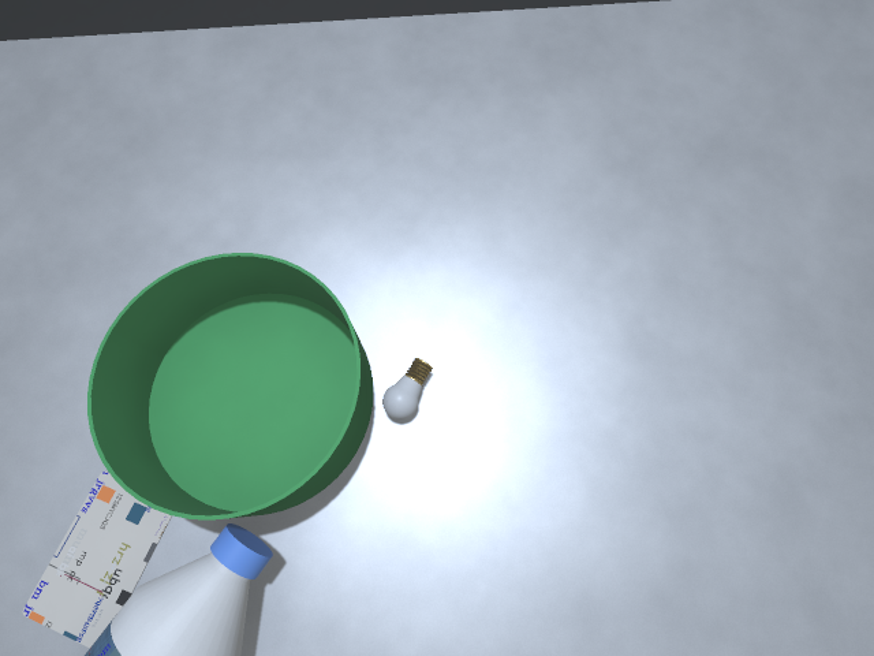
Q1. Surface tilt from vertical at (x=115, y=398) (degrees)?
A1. ~0 deg

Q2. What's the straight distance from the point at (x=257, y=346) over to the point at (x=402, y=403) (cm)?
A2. ~10.9 cm

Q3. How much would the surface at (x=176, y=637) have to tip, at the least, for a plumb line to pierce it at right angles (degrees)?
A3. ~34 deg

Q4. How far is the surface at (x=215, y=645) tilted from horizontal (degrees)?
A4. ~57 deg

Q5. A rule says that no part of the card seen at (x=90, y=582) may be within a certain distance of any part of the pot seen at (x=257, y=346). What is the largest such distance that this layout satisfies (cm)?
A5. ~0.7 cm

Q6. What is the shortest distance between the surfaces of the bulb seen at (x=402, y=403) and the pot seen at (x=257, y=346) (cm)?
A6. ~0.7 cm

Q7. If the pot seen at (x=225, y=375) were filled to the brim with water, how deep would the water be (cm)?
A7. ~5.8 cm

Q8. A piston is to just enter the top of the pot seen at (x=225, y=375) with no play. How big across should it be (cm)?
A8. ~14.3 cm

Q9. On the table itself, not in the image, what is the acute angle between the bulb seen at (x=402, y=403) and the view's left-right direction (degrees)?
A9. ~59 deg

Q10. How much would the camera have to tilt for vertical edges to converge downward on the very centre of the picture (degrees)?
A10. ~18 deg

